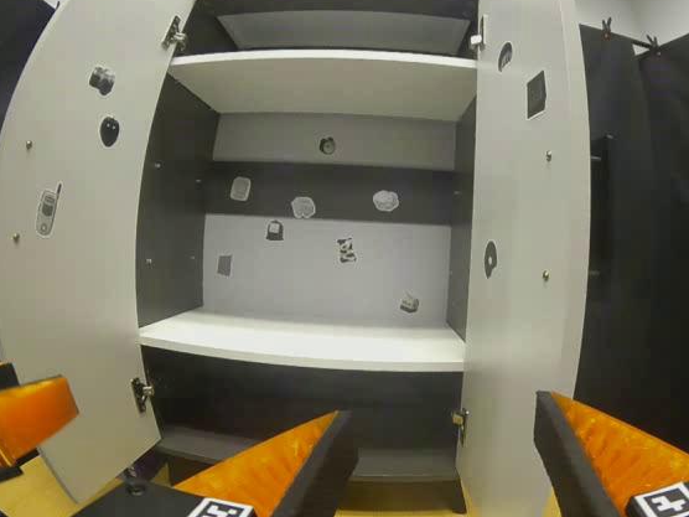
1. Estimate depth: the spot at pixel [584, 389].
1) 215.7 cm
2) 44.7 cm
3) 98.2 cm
3
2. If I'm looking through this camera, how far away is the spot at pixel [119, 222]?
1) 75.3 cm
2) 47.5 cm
2
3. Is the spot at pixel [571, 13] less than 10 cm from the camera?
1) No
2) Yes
1
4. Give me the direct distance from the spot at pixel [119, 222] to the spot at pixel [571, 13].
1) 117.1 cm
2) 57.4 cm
2
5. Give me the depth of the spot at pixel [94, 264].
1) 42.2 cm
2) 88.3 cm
1
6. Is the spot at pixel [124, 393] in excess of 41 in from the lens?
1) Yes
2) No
2
